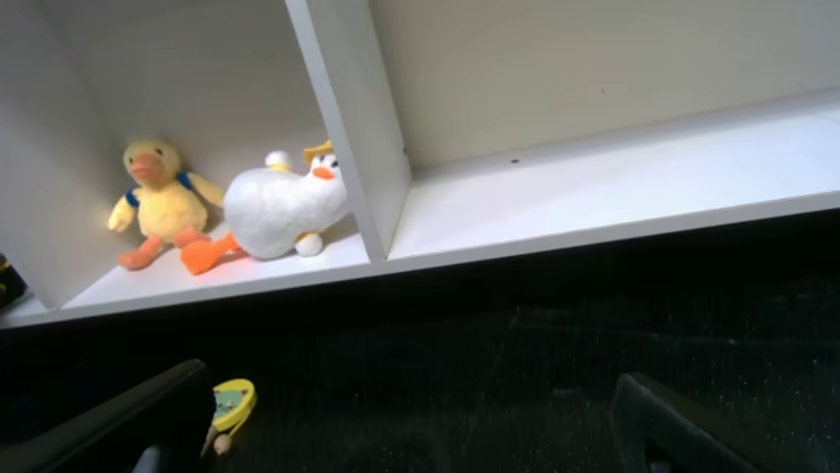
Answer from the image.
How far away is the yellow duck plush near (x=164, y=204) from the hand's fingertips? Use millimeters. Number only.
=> 431
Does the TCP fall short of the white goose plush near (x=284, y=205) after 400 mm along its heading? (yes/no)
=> No.
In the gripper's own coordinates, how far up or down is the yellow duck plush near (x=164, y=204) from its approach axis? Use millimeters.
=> 101 down
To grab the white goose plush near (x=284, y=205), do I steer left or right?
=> left
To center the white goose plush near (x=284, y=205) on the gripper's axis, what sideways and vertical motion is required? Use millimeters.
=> 111 left, then 63 down
